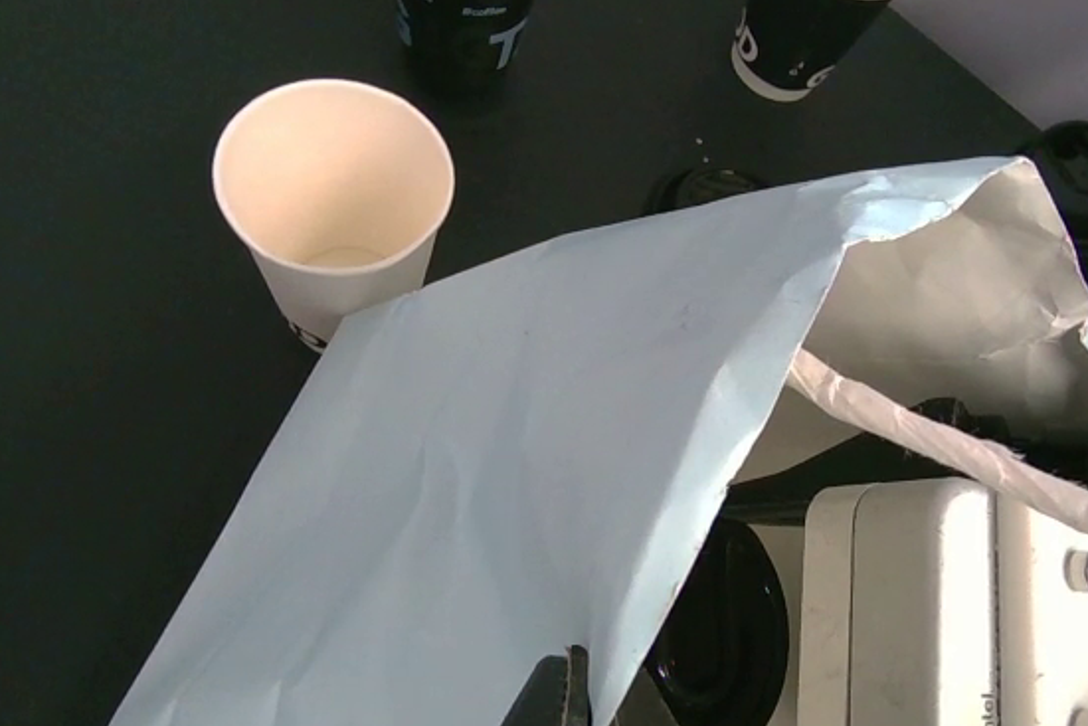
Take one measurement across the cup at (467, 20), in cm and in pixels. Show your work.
Physical size ≈ 6.8 cm
Edges: (398, 20), (525, 20)
Size in pixels = 525 − 398 = 127 px
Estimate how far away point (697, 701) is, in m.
0.211
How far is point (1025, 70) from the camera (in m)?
0.591
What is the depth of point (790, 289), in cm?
10.3
